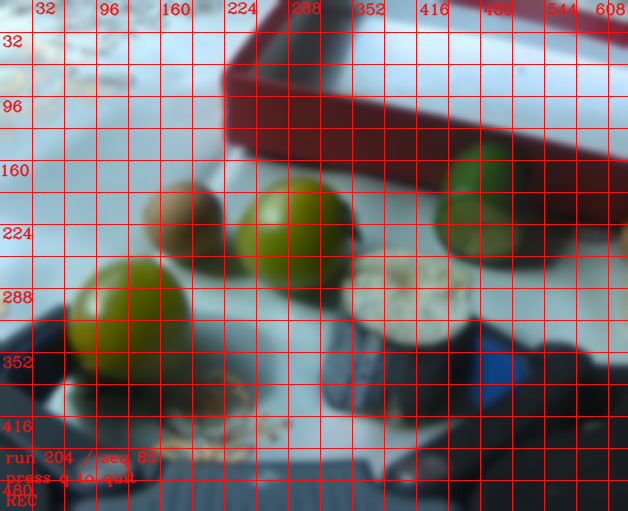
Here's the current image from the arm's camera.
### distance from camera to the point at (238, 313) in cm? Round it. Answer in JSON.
{"result_cm": 16}

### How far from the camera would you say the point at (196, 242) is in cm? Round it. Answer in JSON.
{"result_cm": 16}

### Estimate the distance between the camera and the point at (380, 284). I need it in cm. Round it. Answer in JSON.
{"result_cm": 13}

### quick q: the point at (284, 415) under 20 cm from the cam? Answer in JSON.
{"result": true}

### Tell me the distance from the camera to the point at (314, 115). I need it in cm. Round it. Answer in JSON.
{"result_cm": 19}

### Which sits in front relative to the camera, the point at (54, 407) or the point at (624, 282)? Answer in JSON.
{"result": "point at (54, 407)"}

